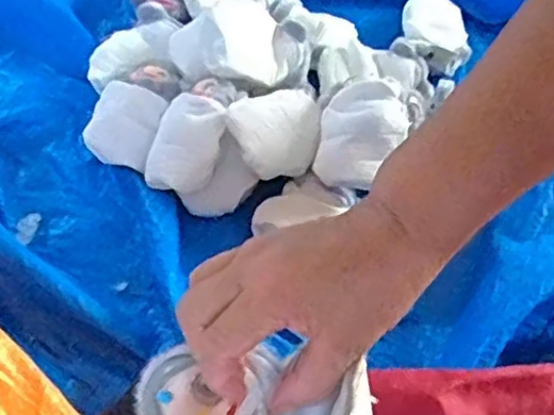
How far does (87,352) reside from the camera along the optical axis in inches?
35.03

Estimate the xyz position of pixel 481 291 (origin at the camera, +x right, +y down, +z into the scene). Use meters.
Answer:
(0.268, 0.110, 0.905)

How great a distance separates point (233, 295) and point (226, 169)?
0.62 metres

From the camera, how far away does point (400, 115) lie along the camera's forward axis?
37.25 inches

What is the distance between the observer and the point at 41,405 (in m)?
0.70

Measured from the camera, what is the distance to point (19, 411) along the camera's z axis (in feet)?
2.24

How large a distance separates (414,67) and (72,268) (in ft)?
2.01

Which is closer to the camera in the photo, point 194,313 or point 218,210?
point 194,313

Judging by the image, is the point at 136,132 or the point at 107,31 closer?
the point at 136,132

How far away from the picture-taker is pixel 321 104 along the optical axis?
99.6cm

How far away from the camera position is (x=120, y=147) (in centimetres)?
101.2

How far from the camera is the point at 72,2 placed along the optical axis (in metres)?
1.19

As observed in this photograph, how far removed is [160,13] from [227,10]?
0.18 meters

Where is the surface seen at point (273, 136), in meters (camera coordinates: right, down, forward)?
(-0.005, -0.097, 0.954)

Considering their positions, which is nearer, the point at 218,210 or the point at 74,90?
the point at 218,210

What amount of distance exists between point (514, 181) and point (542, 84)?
0.05 meters

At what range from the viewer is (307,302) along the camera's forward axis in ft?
1.09

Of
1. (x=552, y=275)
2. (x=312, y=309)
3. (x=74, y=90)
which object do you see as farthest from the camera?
(x=74, y=90)

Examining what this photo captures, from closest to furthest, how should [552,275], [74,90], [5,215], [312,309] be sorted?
[312,309], [552,275], [5,215], [74,90]

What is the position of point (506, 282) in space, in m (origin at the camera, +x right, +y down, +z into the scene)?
(0.295, 0.097, 0.886)

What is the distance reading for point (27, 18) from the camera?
3.804 feet

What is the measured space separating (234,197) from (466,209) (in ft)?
2.17

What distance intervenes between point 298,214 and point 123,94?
30.8cm
